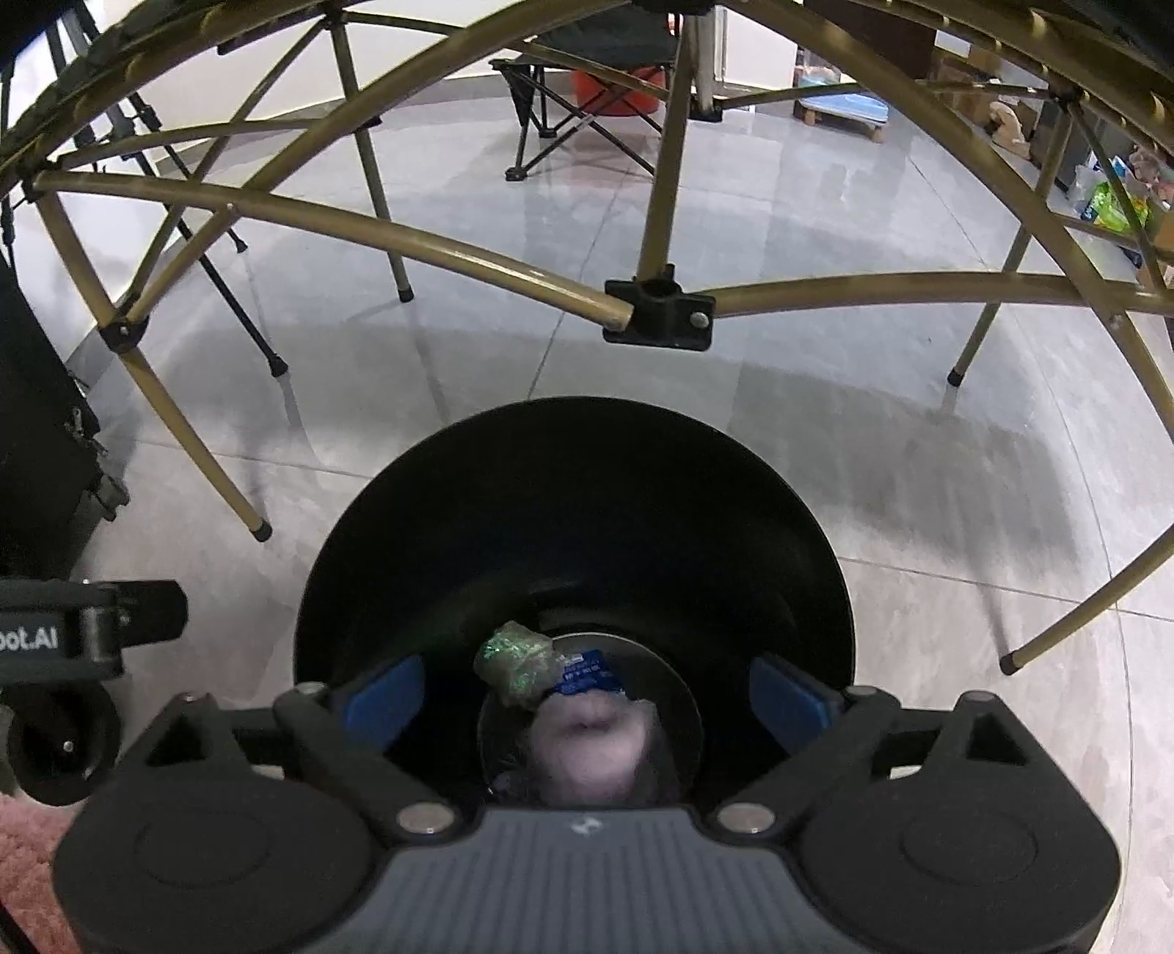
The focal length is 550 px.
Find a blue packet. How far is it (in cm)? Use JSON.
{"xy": [588, 672], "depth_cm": 40.2}
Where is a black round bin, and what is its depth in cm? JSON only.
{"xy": [573, 470], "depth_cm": 27.7}
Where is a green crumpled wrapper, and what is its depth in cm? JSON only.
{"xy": [514, 665], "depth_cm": 37.8}
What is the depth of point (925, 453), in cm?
56.8
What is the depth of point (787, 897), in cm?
4.3
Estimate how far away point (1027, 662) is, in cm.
39.9
